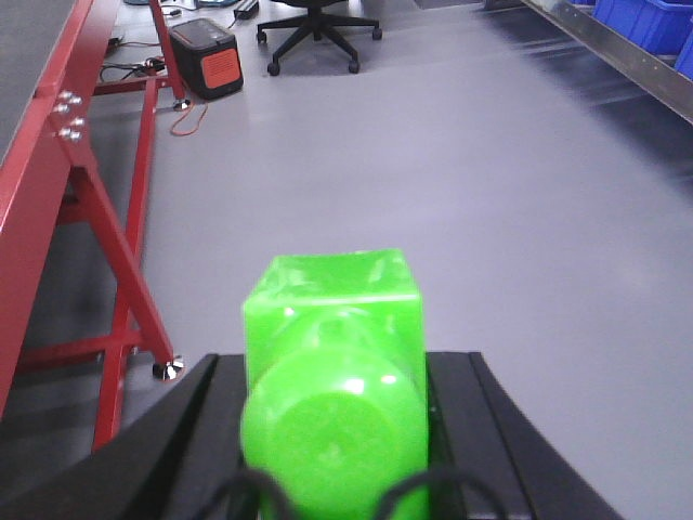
> how far the spot at pixel x=369, y=116 from the green block near x=330, y=315
Round it. Write numbers in words.
Seven feet.
> The spot at pixel x=431, y=228 or the green block near x=330, y=315: which one is farther away from the camera?
The spot at pixel x=431, y=228.
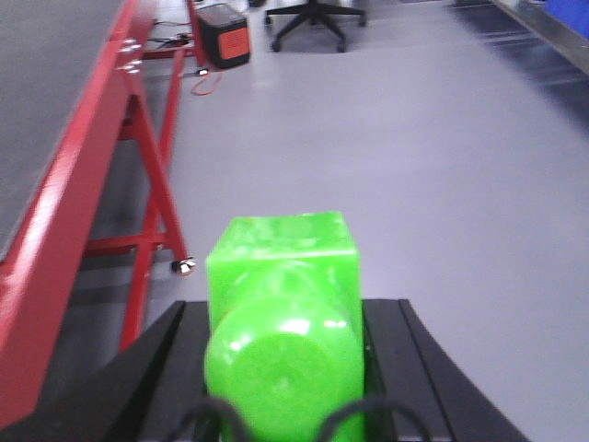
> how far the spot at pixel x=22, y=44 from the bright green block near x=282, y=276
Round it. Write numbers in words.
Four feet.
> The bright green block near x=282, y=276 or the spot at pixel x=354, y=91: which one is farther away from the camera?
The spot at pixel x=354, y=91.
